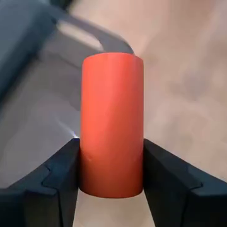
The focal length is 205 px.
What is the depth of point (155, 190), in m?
0.08
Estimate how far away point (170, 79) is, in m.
0.22
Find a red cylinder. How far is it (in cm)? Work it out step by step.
Position in the image: (111, 120)
Endpoints: (110, 197), (113, 53)
Size in the image = √((113 − 110)² + (197 − 53)²) = 144 px
Real size ≈ 6.1 cm
Distance from the camera = focal length × real size / size in the image = 205 × 6.1 / 144 = 8.7 cm
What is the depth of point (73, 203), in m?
0.08
